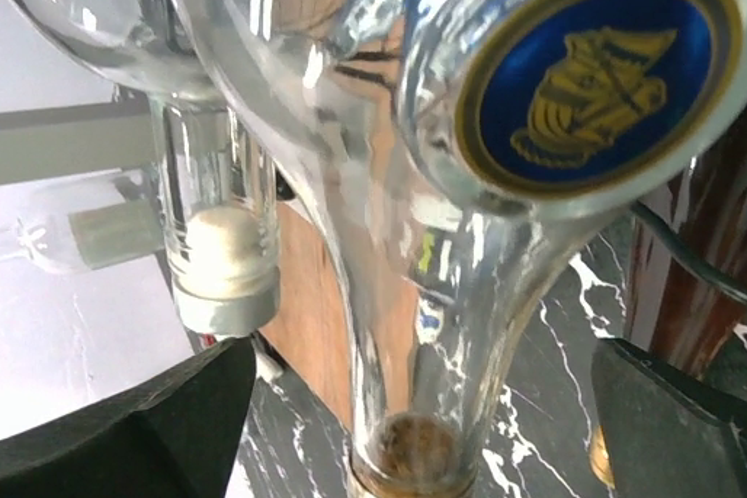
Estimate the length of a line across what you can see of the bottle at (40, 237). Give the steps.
Real size ≈ 7.6 cm
Edges: (31, 196), (49, 272)
Size in the image = √((49 - 31)² + (272 - 196)²) = 78 px
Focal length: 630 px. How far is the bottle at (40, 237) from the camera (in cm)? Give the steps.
Distance = focal length · real size / size in the image = 630 · 7.6 / 78 = 61.4 cm
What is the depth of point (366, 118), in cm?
6.9
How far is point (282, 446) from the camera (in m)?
0.70
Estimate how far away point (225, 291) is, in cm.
18.7
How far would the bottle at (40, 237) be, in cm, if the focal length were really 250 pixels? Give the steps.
Distance = focal length · real size / size in the image = 250 · 7.6 / 78 = 24.4 cm
